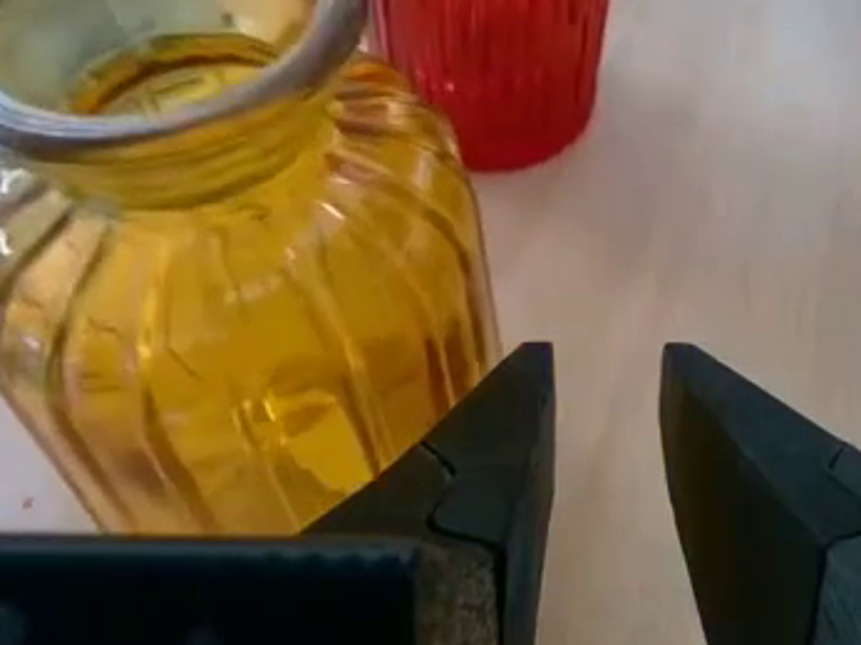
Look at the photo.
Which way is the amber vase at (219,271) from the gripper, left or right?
left

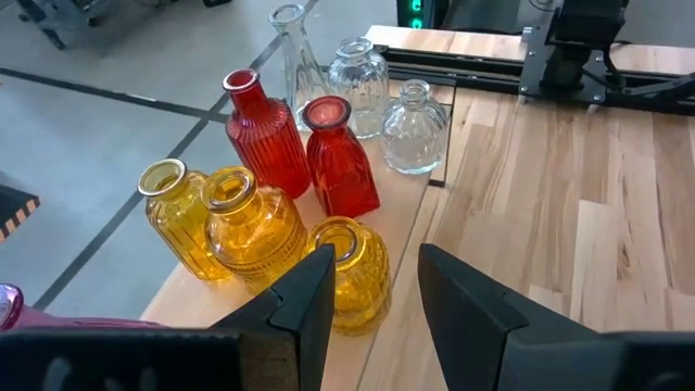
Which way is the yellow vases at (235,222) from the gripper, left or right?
left

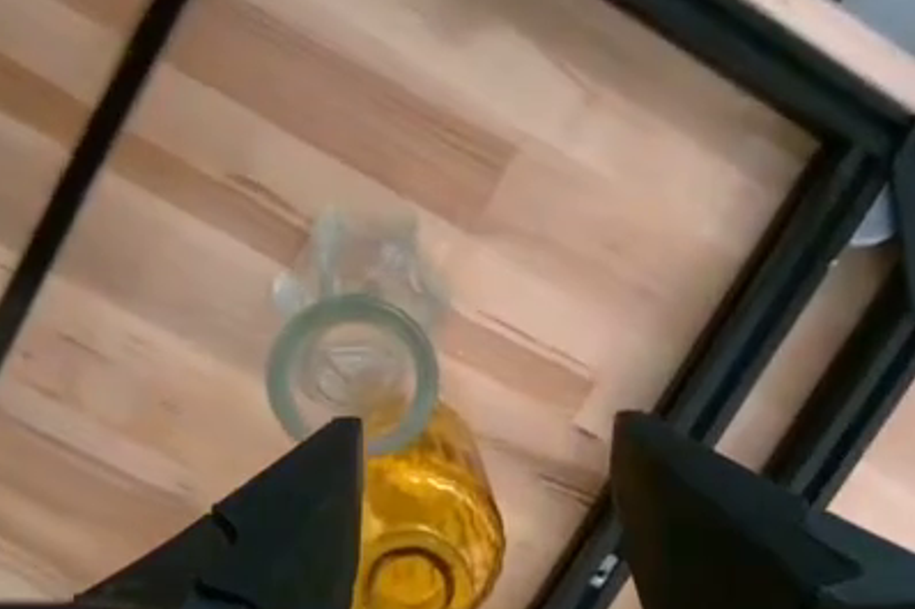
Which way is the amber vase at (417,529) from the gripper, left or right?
left

